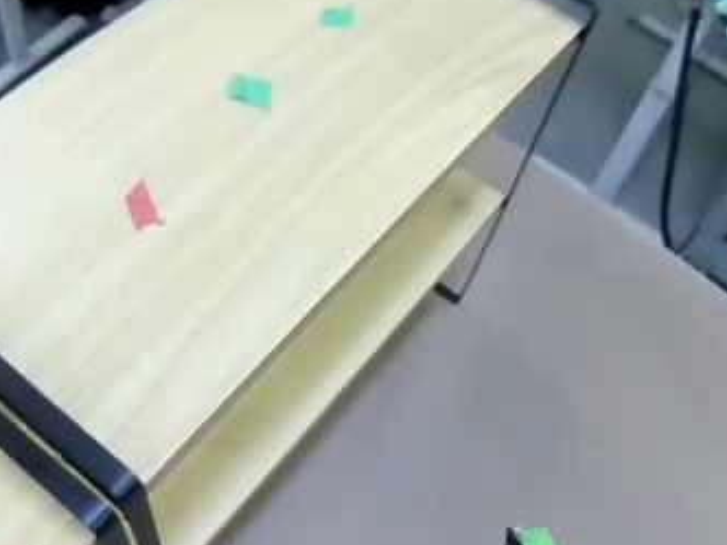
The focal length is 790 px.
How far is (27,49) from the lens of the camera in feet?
6.687

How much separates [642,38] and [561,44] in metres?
2.362

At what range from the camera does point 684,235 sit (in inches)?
80.44

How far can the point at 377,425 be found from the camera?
0.680 metres

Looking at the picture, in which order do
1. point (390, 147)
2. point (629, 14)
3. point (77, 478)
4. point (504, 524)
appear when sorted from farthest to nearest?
point (629, 14), point (504, 524), point (390, 147), point (77, 478)

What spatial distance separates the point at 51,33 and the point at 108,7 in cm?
18.0

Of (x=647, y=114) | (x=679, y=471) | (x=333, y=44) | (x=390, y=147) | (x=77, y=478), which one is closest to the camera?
(x=77, y=478)

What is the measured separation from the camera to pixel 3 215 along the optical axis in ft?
1.109

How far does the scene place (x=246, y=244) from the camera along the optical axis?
0.350 meters

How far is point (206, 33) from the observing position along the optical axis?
424 millimetres

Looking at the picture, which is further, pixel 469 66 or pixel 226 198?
pixel 469 66

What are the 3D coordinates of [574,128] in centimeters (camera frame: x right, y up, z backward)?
(61.1, 42.2, -222.3)

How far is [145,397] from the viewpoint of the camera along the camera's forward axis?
0.302 metres

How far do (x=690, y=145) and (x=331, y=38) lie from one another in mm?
2114

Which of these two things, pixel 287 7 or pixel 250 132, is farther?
pixel 287 7

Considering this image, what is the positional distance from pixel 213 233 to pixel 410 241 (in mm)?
262

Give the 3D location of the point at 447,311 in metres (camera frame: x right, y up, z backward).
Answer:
(0.081, -0.037, -0.756)

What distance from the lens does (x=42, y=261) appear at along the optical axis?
1.076ft

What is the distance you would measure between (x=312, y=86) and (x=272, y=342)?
0.155 meters

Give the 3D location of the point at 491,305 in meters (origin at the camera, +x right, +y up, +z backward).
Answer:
(0.125, -0.030, -0.769)

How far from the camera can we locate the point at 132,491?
26.6cm

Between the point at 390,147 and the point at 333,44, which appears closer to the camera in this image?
the point at 390,147

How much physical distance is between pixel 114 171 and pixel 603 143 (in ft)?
6.725
